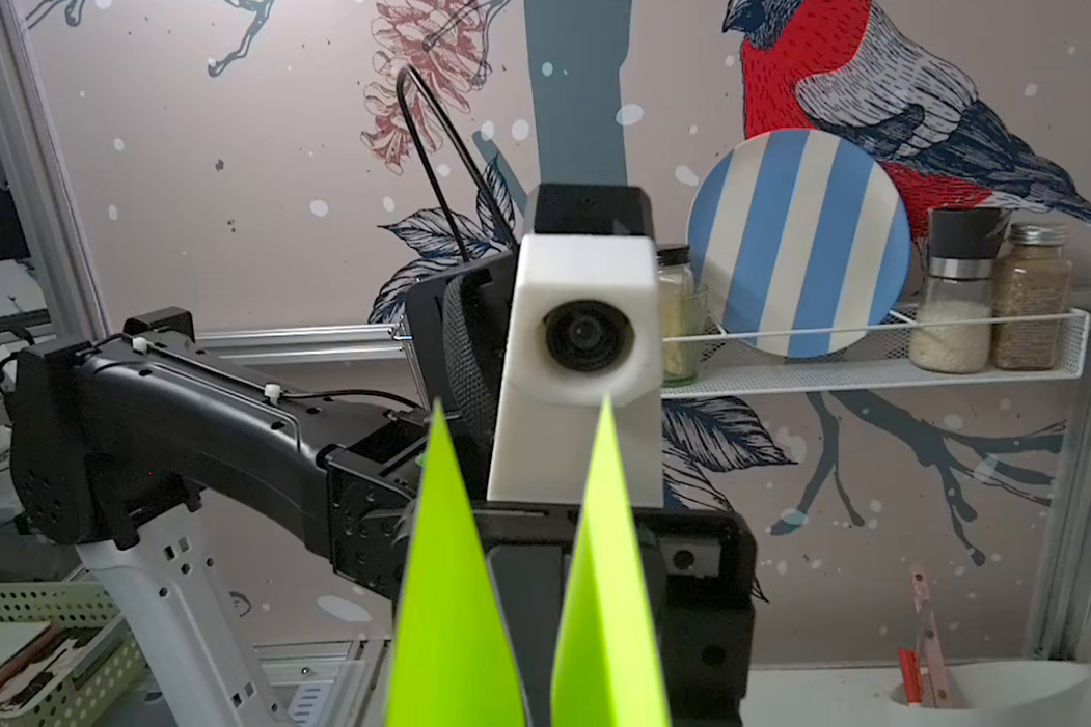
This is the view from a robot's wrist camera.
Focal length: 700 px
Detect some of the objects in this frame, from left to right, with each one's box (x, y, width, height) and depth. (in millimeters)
white wall shelf: [662, 309, 428, 90]; 654 mm
blue striped plate: [688, 130, 222, 228]; 649 mm
glass spice jar: [908, 208, 99, 166]; 607 mm
glass spice jar: [992, 220, 81, 151]; 589 mm

